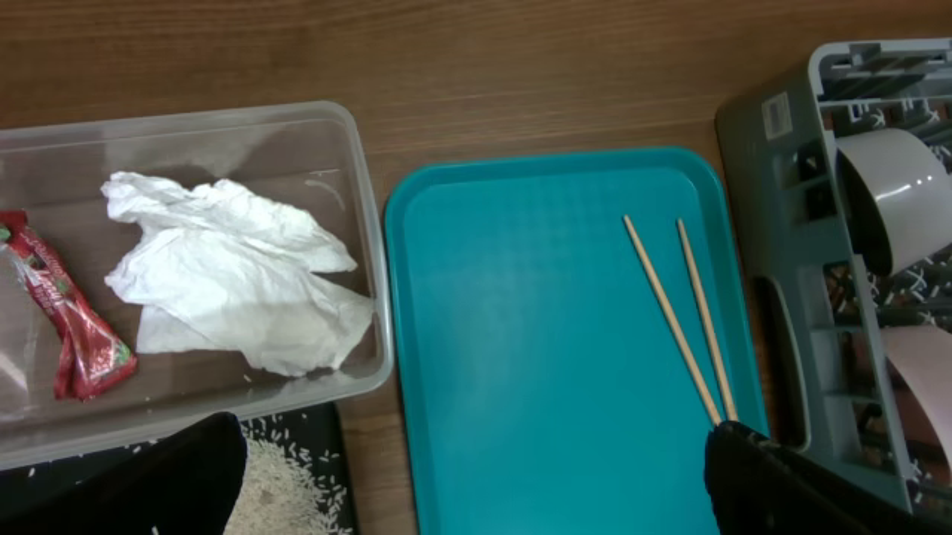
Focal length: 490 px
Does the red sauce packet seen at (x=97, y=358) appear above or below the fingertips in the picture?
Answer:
The red sauce packet seen at (x=97, y=358) appears above the fingertips in the picture.
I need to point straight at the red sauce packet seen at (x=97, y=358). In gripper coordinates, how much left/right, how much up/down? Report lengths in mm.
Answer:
In the tool frame, pointing the fingers straight at the red sauce packet seen at (x=97, y=358) calls for a shift of 264 mm to the left and 131 mm down.
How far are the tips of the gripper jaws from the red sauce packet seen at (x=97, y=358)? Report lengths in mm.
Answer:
Distance from the claw tips to the red sauce packet seen at (x=97, y=358) is estimated at 356 mm.
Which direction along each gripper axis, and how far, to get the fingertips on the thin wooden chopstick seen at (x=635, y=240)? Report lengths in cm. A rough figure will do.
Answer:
The TCP reaches the thin wooden chopstick seen at (x=635, y=240) after a tool-frame translation of 14 cm to the right, 9 cm down and 33 cm forward.
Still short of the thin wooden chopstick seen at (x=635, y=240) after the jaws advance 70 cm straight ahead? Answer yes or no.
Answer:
no
